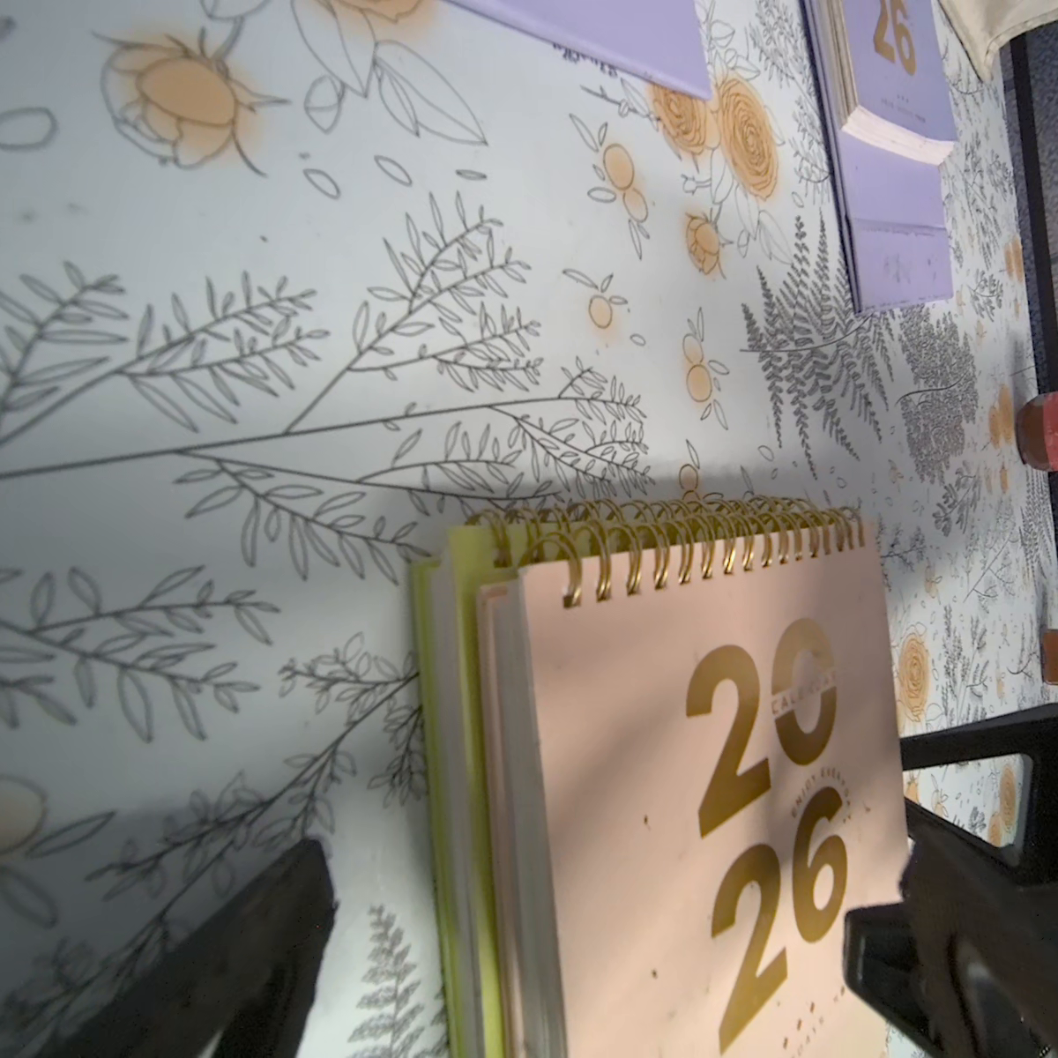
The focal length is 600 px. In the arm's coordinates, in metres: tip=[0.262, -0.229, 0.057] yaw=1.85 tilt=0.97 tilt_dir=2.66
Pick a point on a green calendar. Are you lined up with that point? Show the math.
Green calendar: at (432, 734)
Where the gripper would land, going straight down: (577, 847)
Offset right in the picture ≈ -0.012 m
Offset up in the picture ≈ 0.016 m
Picture right, in the arm's axes = (cos(yaw), sin(yaw)) = (cos(1.85), sin(1.85)) = (-0.276, 0.961)
Picture up, in the arm's axes = (-sin(yaw), cos(yaw)) = (-0.961, -0.276)
Move = offset right × picture right + offset up × picture up = -0.012 × (-0.276, 0.961) + 0.016 × (-0.961, -0.276) = (-0.012, -0.016) m
Goal = tip + move = (0.262, -0.229) + (-0.012, -0.016) = (0.250, -0.245) m
Distance to move = √((-0.012)² + (-0.016)²) = 0.02000 m
Lined up (within 0.02 m)? 0.02000 ≥ 0.02, so no
